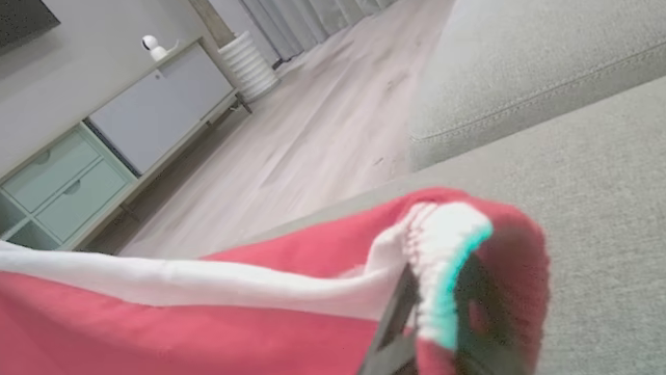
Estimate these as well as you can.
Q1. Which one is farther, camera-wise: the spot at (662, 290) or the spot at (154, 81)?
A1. The spot at (154, 81).

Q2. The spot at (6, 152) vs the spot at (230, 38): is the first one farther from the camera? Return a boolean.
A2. False

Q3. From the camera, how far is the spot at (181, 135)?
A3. ~9.0 feet.

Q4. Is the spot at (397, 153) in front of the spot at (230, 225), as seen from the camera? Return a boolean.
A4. True

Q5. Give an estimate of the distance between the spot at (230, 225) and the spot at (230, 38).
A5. ~6.8 feet.

